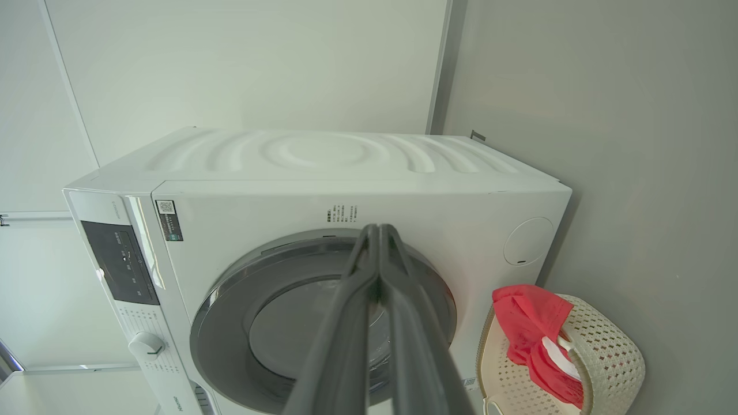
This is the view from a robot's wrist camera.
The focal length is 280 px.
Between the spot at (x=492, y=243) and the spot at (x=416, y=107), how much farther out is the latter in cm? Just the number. 42.2
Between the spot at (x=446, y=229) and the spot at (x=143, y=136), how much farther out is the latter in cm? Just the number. 37.2
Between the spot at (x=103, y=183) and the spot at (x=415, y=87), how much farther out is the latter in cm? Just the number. 47.1
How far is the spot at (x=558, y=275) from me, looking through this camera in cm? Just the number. 52.9
